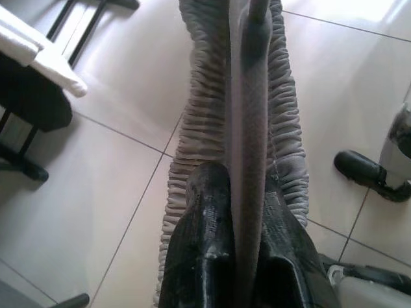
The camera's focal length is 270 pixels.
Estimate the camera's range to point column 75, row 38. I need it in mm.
993 mm
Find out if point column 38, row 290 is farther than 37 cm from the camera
Yes
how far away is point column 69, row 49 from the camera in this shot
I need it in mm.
989 mm
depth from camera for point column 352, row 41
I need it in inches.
27.8 in
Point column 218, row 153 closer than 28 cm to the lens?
Yes
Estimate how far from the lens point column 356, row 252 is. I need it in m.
0.613 m
